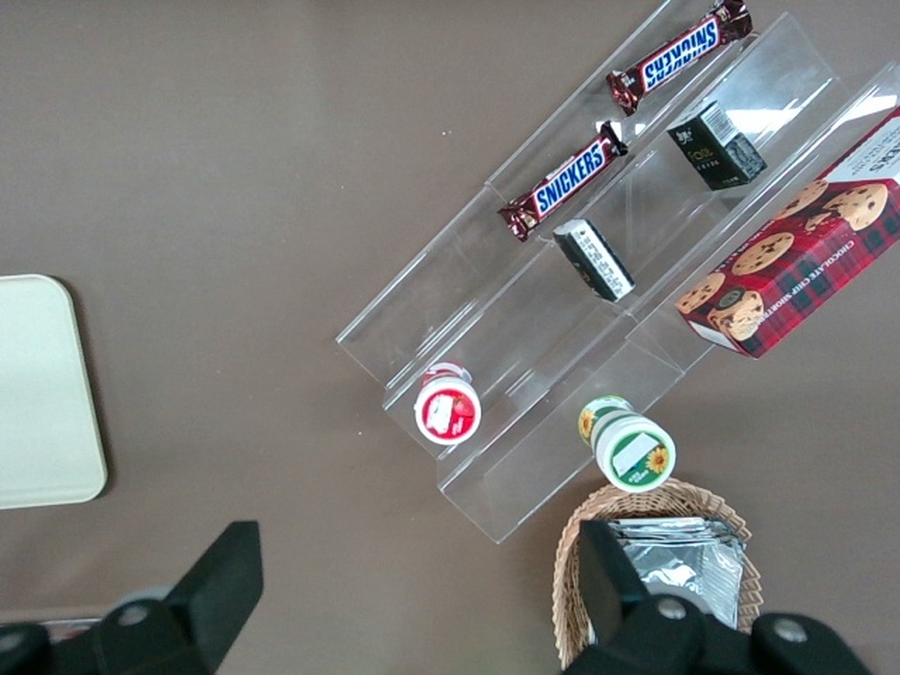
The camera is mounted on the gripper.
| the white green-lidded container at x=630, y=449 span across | 4.8 centimeters |
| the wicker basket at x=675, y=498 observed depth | 61.8 centimeters |
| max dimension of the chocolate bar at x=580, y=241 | 7.3 centimeters |
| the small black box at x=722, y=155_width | 4.6 centimeters |
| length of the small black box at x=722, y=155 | 7.3 centimeters |
